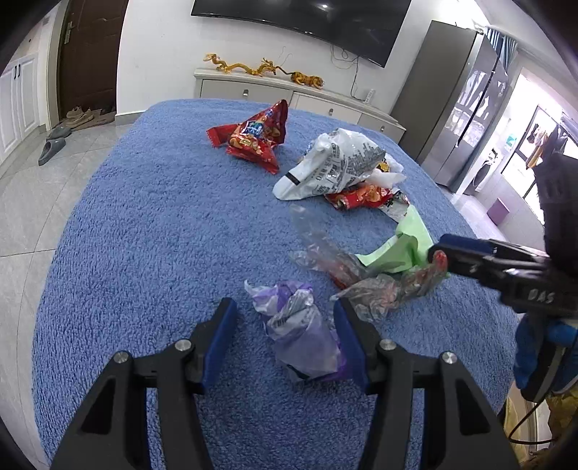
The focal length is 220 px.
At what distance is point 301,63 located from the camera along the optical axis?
4.124 feet

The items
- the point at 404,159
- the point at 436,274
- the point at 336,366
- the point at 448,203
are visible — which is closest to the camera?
the point at 336,366

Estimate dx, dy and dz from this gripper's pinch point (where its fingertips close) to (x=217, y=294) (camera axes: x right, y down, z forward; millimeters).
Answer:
(-44, -2, 5)

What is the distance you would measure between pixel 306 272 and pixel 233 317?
72 mm

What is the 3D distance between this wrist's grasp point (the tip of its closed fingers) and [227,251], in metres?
0.06

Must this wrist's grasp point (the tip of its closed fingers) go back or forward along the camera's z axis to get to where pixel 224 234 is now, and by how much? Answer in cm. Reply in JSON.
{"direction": "forward", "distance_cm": 3.8}

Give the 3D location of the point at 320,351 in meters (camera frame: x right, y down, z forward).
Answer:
(0.018, 0.056, 0.106)

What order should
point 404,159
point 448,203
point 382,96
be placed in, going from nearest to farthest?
point 448,203 → point 404,159 → point 382,96

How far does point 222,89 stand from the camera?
3.471 feet

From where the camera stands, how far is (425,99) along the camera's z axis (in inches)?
55.98

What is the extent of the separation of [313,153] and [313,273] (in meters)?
0.11

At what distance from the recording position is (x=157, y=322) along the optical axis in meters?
0.11

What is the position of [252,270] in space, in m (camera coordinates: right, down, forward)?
(-0.023, 0.019, 0.155)

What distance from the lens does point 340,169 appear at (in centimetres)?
19.9

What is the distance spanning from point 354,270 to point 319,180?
0.10 m

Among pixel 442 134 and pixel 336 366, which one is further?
pixel 442 134

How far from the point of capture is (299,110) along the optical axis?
0.44 metres

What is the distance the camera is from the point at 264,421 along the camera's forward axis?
0.09 metres

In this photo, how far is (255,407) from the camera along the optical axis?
0.316 feet

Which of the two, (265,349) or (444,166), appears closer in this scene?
(265,349)

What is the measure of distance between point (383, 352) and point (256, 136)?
0.728 ft

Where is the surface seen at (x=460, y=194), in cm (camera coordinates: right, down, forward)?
(236.8, -66.9, 226.7)

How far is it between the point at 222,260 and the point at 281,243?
50 millimetres

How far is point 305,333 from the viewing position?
0.356 ft

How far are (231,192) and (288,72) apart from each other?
164.5 cm

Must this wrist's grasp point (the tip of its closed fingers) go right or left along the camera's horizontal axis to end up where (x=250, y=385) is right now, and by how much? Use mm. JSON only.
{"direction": "left", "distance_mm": 20}
